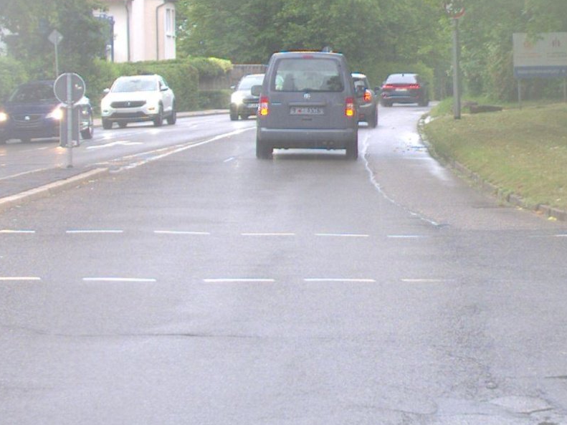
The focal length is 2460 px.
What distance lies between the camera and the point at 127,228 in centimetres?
2209

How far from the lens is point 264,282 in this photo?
17.1 metres

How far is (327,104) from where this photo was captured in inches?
1613

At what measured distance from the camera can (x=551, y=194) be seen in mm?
27582

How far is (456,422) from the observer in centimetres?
1082

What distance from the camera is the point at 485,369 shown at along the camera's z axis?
12.5 metres

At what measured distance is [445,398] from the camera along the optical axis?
11497 millimetres

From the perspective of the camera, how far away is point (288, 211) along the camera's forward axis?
25.3 meters
